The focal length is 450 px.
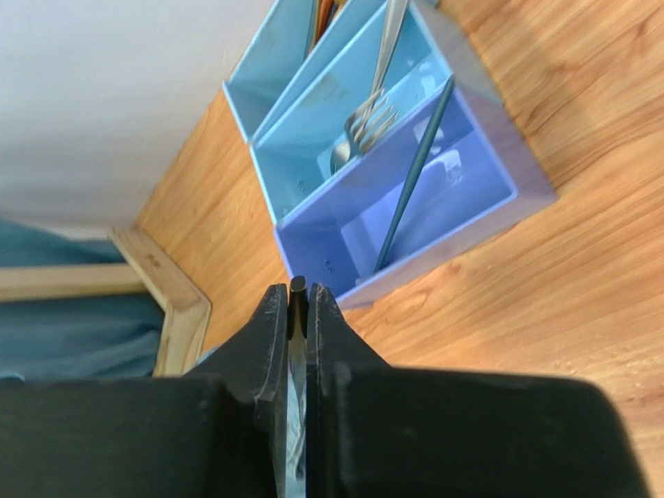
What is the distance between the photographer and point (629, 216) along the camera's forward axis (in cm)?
25.7

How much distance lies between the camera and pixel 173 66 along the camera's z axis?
48.0cm

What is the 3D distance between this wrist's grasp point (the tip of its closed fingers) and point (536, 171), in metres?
0.191

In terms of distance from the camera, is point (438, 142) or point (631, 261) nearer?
point (631, 261)

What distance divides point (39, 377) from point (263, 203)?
0.894ft

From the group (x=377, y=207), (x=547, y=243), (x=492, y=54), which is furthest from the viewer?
(x=377, y=207)

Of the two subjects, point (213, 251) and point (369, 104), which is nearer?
point (369, 104)

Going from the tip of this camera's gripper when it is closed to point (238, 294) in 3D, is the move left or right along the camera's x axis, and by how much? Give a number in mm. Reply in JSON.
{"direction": "left", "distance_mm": 96}

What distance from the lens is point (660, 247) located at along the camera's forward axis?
0.811 feet

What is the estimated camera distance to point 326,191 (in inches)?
12.45

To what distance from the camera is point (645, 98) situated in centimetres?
25.2

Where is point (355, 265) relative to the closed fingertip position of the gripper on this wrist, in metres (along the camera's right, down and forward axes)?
(0.032, -0.003, 0.231)

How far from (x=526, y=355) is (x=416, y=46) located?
8.87 inches

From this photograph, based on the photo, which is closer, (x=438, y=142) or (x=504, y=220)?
(x=504, y=220)

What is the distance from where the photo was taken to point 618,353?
260 mm

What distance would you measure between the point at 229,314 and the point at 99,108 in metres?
0.280

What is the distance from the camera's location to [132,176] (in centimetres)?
61.5

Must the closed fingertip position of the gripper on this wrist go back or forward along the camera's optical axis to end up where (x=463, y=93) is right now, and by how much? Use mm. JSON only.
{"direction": "forward", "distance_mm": 98}

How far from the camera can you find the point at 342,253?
1.232 feet

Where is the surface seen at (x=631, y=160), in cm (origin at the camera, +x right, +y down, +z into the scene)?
(16.3, -4.8, 25.6)

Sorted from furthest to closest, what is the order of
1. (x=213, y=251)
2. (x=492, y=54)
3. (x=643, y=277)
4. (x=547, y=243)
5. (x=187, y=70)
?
(x=213, y=251) > (x=187, y=70) > (x=492, y=54) > (x=547, y=243) > (x=643, y=277)

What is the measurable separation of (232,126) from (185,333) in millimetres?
254

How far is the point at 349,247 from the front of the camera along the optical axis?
0.383 m

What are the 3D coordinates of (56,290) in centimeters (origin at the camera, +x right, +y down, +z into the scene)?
(-32.5, 4.9, 49.8)

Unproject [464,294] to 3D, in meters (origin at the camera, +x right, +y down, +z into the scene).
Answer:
(0.092, 0.032, 0.321)

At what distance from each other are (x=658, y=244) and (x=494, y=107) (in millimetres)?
116

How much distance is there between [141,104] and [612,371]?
51.4 centimetres
